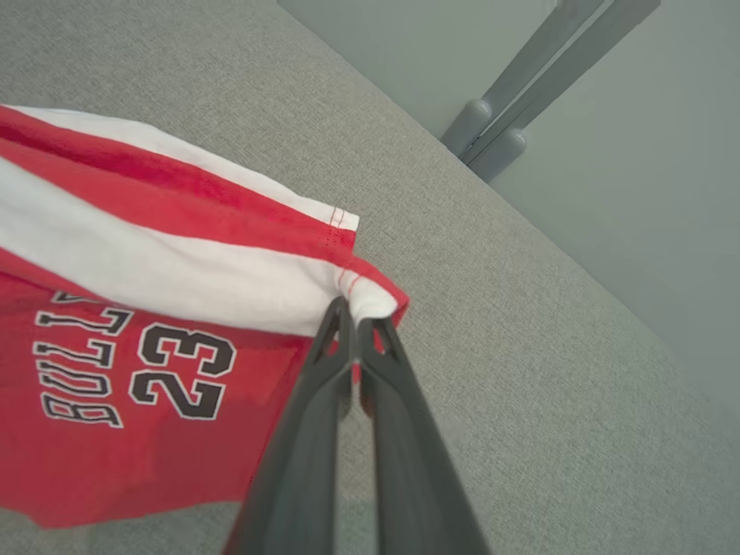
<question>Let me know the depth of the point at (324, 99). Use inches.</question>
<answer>Approximately 11.1 inches.</answer>
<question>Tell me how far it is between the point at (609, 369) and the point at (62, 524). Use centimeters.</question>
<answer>My estimate is 35.5 centimeters.</answer>
